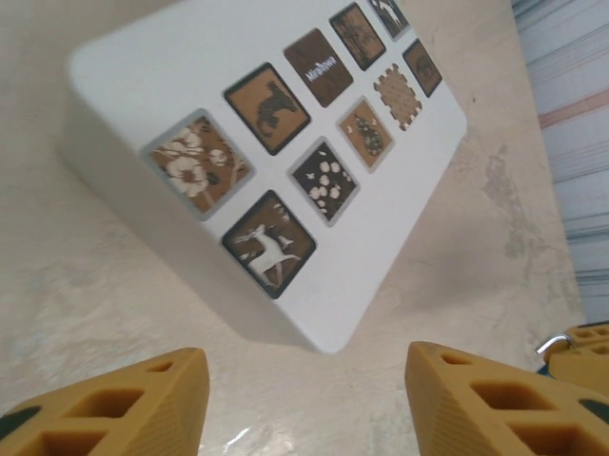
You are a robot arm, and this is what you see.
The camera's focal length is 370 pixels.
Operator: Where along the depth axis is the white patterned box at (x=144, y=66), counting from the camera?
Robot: 15.3 cm
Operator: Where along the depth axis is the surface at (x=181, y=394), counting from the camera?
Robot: 7.4 cm
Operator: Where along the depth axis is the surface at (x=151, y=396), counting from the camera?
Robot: 6.5 cm
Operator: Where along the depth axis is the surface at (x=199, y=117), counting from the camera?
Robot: 16.4 cm
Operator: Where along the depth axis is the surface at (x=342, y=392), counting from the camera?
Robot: 28.7 cm
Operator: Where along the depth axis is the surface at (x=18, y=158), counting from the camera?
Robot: 19.4 cm
